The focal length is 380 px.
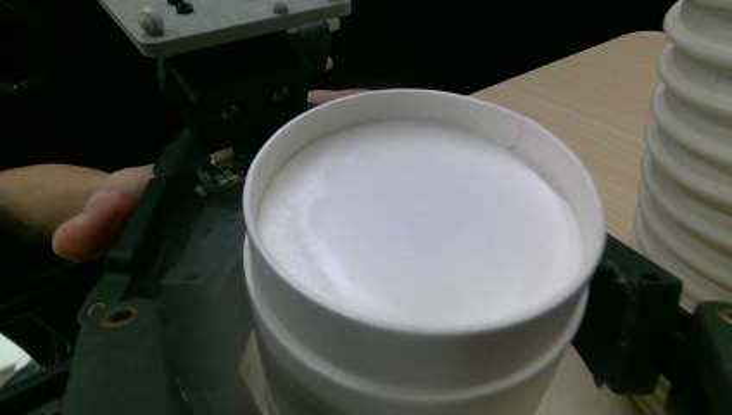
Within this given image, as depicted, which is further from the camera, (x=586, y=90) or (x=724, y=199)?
(x=586, y=90)

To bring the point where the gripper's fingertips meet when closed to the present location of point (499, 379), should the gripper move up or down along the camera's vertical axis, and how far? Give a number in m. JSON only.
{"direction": "down", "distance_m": 0.020}

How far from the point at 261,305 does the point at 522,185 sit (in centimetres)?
5.5

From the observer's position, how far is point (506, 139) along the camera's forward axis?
8.3cm

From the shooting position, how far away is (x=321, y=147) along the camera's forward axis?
0.266ft

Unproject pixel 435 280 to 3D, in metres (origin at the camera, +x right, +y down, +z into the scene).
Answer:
(0.012, 0.012, 0.062)

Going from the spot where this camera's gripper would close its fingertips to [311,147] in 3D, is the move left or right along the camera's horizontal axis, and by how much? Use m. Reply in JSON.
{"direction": "left", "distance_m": 0.020}

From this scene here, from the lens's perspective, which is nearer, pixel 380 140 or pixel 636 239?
pixel 380 140

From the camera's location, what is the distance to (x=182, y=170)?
129 millimetres

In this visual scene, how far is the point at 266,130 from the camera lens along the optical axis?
149 mm

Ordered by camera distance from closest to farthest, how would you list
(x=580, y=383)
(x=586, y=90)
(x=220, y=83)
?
(x=220, y=83)
(x=580, y=383)
(x=586, y=90)

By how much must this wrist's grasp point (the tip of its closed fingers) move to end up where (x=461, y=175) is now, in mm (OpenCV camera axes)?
(11, -13, -36)

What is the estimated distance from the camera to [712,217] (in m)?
0.10

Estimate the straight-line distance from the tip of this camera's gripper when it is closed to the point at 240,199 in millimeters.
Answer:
48

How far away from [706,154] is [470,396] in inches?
3.56

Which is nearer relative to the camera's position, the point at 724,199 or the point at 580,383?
the point at 724,199

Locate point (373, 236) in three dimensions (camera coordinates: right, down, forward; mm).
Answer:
(2, 5, 68)

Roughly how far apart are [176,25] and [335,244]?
0.10 meters

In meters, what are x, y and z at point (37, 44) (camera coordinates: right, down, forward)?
(-0.813, -0.403, 0.924)

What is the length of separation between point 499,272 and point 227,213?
0.262 ft

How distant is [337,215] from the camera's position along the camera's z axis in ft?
0.23

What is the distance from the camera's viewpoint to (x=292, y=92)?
0.14m

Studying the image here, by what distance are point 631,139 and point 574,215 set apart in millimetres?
328

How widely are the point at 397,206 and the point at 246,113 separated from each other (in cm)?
8.9

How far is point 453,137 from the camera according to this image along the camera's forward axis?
0.273 ft

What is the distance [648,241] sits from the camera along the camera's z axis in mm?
131

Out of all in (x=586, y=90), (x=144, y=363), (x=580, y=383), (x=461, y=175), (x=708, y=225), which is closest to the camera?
(x=144, y=363)
